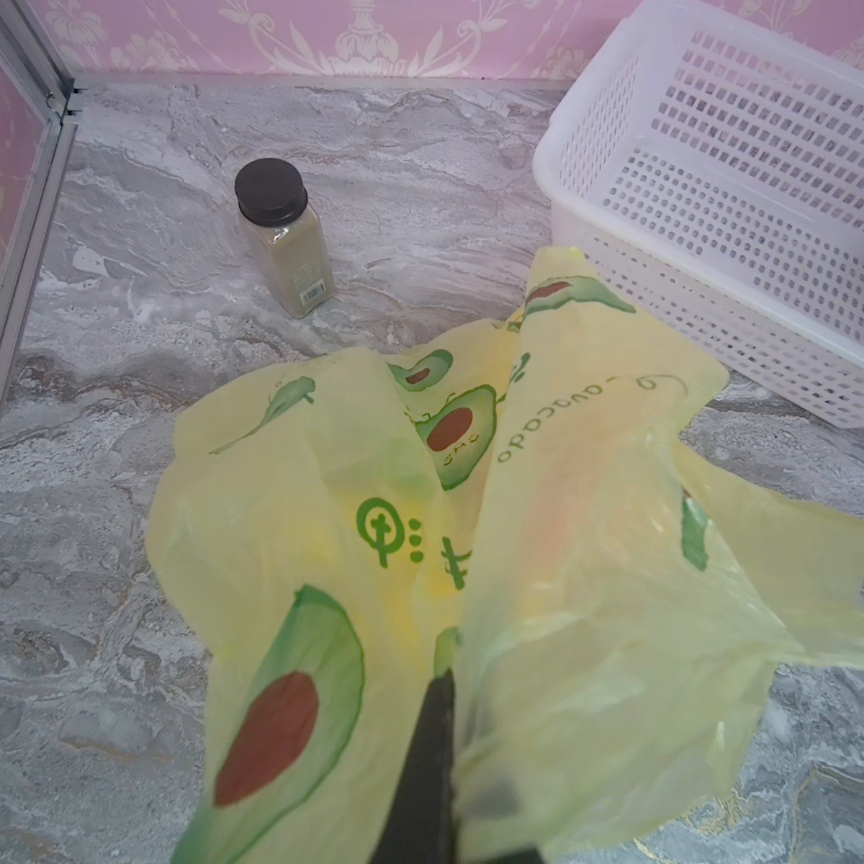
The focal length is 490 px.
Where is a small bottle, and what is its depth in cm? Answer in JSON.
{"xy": [282, 226], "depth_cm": 31.5}
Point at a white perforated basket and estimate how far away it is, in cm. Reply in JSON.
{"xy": [747, 178], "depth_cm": 44.9}
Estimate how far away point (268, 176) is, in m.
0.310
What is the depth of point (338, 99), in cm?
49.1
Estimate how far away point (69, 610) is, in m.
0.308
